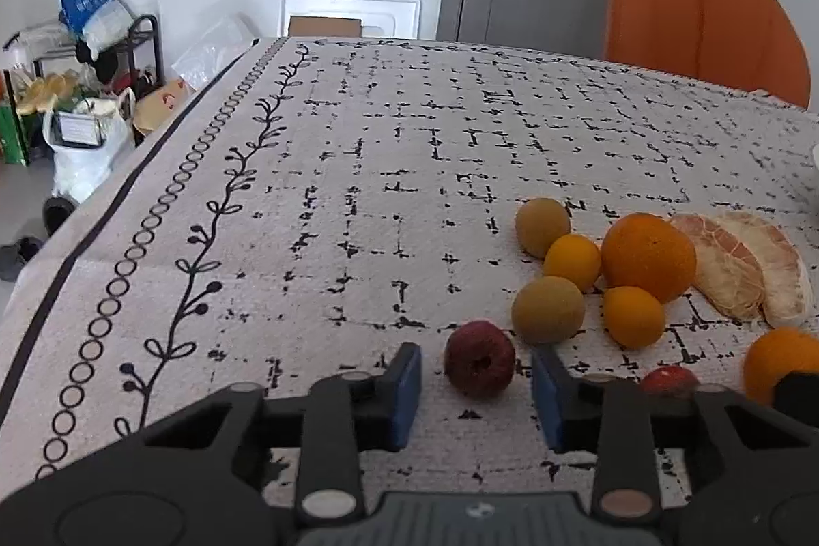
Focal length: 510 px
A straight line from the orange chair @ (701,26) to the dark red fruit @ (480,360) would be 33.6 inches long.
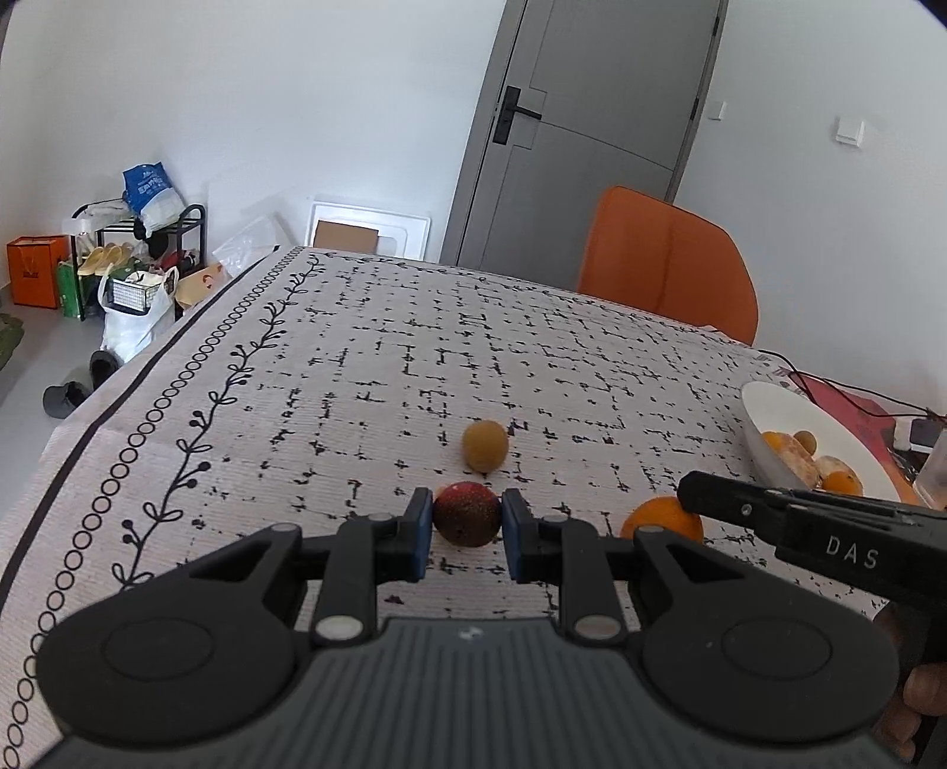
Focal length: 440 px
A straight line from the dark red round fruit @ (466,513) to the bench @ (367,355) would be 7.6 inches long.
